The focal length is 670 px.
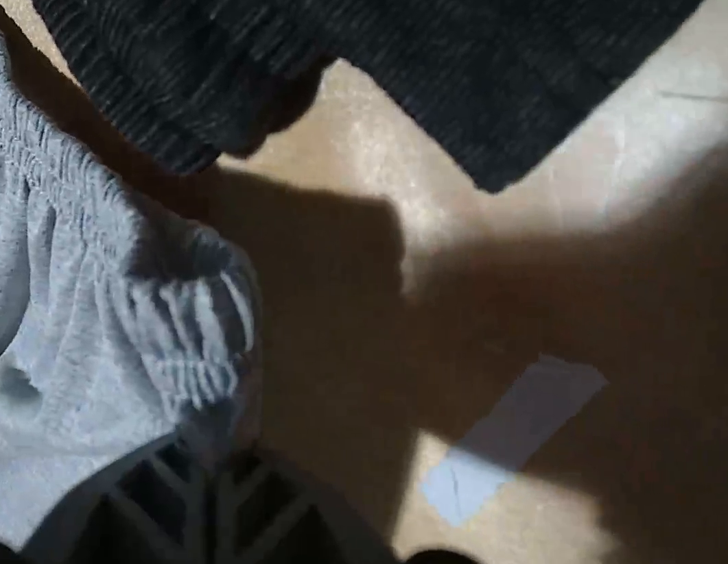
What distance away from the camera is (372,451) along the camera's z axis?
14.1 centimetres

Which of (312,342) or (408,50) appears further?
(312,342)

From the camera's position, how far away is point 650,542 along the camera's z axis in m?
0.11

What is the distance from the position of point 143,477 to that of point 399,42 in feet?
0.24

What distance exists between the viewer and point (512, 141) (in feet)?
0.32

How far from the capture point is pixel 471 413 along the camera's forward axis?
12.6 cm

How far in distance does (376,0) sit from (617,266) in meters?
0.05

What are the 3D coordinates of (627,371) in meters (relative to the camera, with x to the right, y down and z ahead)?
(0.041, 0.014, 0.110)

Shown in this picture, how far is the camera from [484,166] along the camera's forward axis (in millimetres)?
101

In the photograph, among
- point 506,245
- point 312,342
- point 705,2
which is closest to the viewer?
point 705,2

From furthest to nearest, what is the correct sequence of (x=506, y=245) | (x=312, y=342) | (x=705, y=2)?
(x=312, y=342)
(x=506, y=245)
(x=705, y=2)

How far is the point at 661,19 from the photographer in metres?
0.09

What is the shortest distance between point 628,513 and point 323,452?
0.202 ft

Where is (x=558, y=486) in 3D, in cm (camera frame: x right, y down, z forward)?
(3.4, 3.5, 12.1)

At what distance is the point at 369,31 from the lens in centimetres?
9.4

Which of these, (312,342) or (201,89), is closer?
(201,89)

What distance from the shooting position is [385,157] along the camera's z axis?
12.3 centimetres

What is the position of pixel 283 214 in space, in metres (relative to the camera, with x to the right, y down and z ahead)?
(-0.016, -0.014, 0.138)

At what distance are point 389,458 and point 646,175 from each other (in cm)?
7.2

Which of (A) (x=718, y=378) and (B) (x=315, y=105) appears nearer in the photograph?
(A) (x=718, y=378)

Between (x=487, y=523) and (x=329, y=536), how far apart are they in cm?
5.3

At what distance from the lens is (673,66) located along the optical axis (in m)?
0.10
